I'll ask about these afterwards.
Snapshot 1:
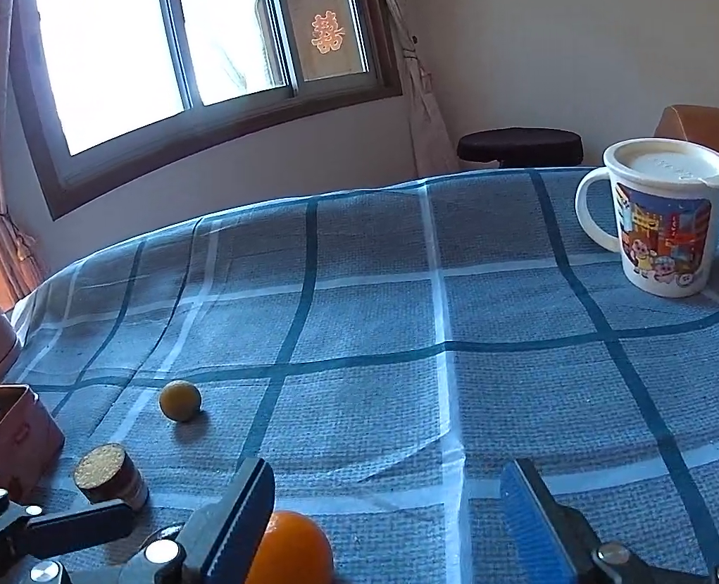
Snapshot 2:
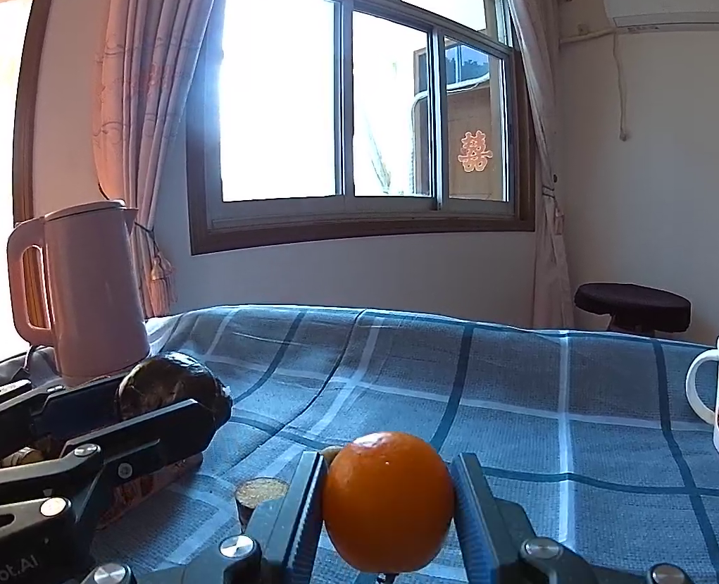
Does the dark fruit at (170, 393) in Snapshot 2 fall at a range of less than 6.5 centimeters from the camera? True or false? False.
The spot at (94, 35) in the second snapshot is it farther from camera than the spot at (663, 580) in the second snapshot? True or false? True.
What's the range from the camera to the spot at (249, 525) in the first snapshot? 8.9 centimeters.
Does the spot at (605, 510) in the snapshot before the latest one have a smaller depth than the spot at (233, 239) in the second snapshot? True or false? True.
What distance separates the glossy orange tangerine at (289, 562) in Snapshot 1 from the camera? 12.2 centimeters.
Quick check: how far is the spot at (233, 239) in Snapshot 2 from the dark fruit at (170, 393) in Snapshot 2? 125.7 centimeters.
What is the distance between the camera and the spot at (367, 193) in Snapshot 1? 39.9 centimeters.
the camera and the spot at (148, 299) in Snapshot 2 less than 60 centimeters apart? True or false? False.
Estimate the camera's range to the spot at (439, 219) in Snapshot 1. 36.5 centimeters.
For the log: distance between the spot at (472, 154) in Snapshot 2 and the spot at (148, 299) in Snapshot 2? 174.6 centimeters.
